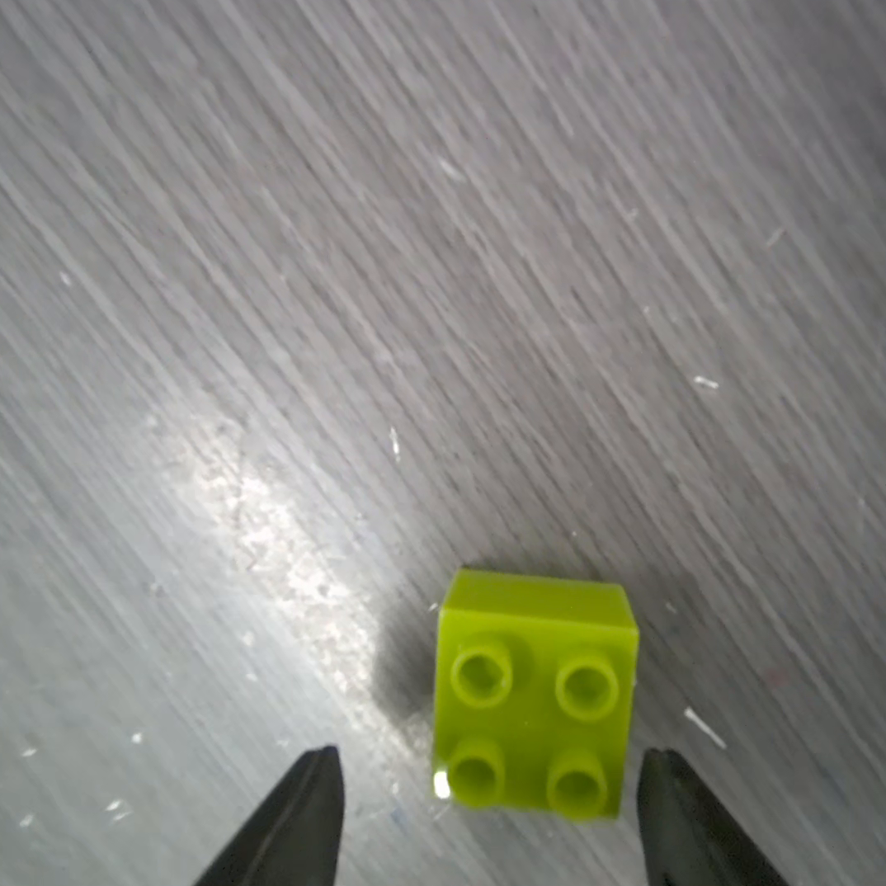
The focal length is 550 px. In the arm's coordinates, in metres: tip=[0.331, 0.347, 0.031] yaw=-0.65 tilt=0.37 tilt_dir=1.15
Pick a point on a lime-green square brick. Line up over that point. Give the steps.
Lime-green square brick: at (539, 643)
Where the gripper would land: (505, 776)
Gap right in the image: about 0.005 m
Gap up in the image: about 0.024 m
Image right, in the arm's axes = (cos(yaw), sin(yaw)) = (cos(-0.65), sin(-0.65)) = (0.796, -0.605)
Image up, in the arm's axes = (-sin(yaw), cos(yaw)) = (0.605, 0.796)
Move = gap right * image right + gap up * image up = 0.005 * (0.796, -0.605) + 0.024 * (0.605, 0.796) = (0.018, 0.016) m
New position = tip + move = (0.331, 0.347) + (0.018, 0.016) = (0.349, 0.363) m
Distance to move = sqrt(0.018^2 + 0.016^2) = 0.024 m
Already lined up (within 0.02 m)? 0.024 >= 0.02, so no
